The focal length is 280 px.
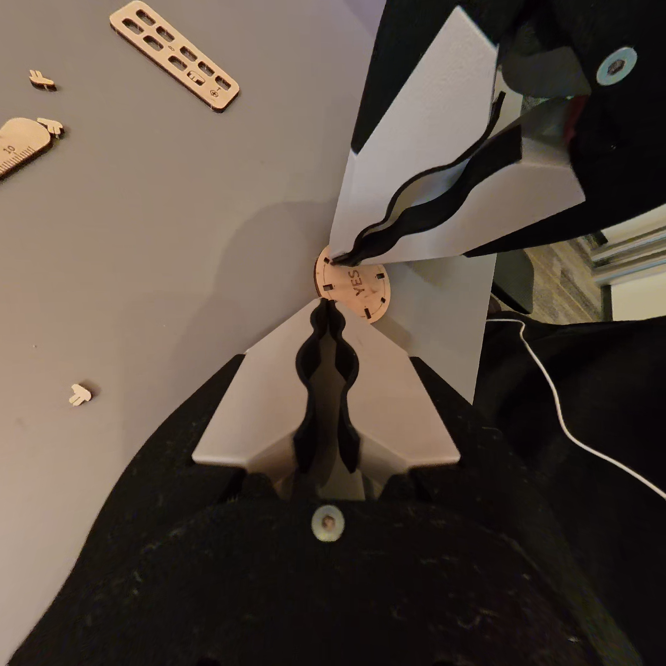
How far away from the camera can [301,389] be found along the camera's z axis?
3.27 inches

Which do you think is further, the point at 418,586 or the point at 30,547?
the point at 30,547

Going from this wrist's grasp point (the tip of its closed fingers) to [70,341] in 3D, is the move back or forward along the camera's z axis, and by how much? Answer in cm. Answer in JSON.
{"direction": "back", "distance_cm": 5.4}

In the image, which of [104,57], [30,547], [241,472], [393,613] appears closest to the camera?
[393,613]

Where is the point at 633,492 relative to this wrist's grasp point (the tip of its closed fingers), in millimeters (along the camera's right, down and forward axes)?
(172, 106, 7)

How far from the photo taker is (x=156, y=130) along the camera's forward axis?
129 millimetres

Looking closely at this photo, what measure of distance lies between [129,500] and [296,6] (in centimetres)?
29.3

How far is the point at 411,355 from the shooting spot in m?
0.181

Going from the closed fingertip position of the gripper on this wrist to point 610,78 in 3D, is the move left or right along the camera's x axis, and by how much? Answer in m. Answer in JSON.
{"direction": "right", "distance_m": 0.058}

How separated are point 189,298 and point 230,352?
0.029m

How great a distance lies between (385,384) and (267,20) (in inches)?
9.42

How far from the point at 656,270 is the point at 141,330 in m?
3.352

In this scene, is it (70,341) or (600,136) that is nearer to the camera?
(600,136)

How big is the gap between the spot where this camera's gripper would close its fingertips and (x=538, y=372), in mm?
187

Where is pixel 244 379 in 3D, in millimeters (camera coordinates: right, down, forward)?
(-28, 14, 87)

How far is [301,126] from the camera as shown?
173 mm

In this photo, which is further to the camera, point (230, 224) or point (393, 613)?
point (230, 224)

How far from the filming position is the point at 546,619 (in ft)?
0.132

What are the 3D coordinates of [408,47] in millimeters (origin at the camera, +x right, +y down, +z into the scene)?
(18, -68, 66)

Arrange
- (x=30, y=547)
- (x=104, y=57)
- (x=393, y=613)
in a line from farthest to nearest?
(x=104, y=57)
(x=30, y=547)
(x=393, y=613)

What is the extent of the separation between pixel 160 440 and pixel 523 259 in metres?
0.487

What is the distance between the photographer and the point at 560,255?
2149 mm

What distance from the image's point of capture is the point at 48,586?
0.278ft

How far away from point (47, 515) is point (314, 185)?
18.5cm

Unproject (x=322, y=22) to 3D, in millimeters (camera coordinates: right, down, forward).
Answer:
(-7, -225, 203)

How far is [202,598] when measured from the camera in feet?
0.137

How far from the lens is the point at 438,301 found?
0.673 feet
